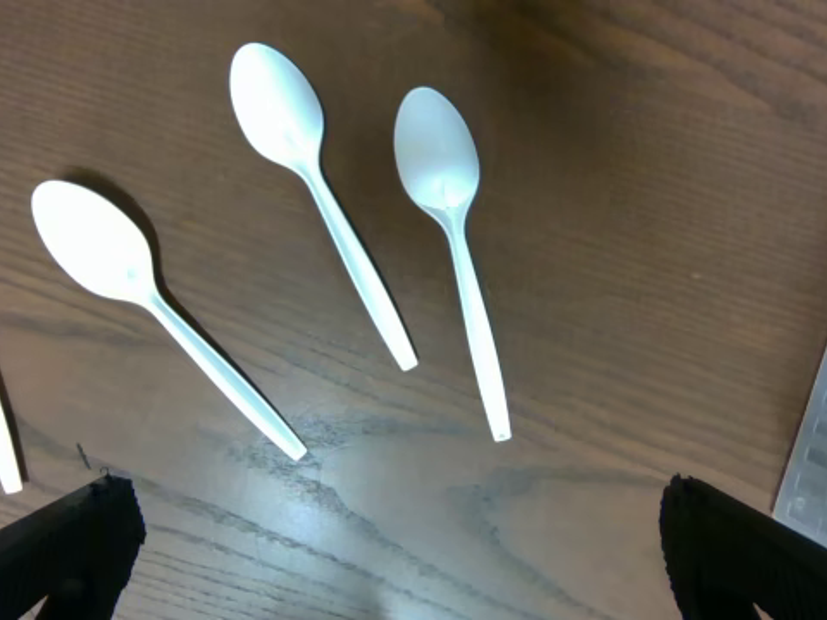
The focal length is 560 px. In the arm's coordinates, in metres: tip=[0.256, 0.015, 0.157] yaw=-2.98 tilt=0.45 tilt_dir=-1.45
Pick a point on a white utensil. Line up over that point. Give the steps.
White utensil: at (279, 117)
Spot straight below the gripper: (383, 379)
Gap right in the image ≈ -0.049 m
Gap up in the image ≈ 0.120 m
Image right, in the arm's axes = (cos(yaw), sin(yaw)) = (cos(-2.98), sin(-2.98)) = (-0.987, -0.161)
Image up, in the arm's axes = (-sin(yaw), cos(yaw)) = (0.161, -0.987)
Move = gap right × image right + gap up × image up = -0.049 × (-0.987, -0.161) + 0.120 × (0.161, -0.987) = (0.068, -0.111) m
Target = tip + move = (0.256, 0.015) + (0.068, -0.111) = (0.324, -0.096) m
Distance to move = √(0.068² + (-0.111)²) = 0.130 m
Lined up before moving (within 0.02 m)? 0.130 ≥ 0.02, so no
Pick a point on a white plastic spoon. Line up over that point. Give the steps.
White plastic spoon: at (433, 143)
Spot straight below the gripper: (383, 379)
Gap right in the image ≈ 0.021 m
Gap up in the image ≈ 0.110 m
Image right, in the arm's axes = (cos(yaw), sin(yaw)) = (cos(-2.98), sin(-2.98)) = (-0.987, -0.161)
Image up, in the arm's axes = (-sin(yaw), cos(yaw)) = (0.161, -0.987)
Move = gap right × image right + gap up × image up = 0.021 × (-0.987, -0.161) + 0.110 × (0.161, -0.987) = (-0.003, -0.112) m
Target = tip + move = (0.256, 0.015) + (-0.003, -0.112) = (0.253, -0.097) m
Distance to move = √((-0.003)² + (-0.112)²) = 0.112 m
Lined up before moving (within 0.02 m)? 0.112 ≥ 0.02, so no
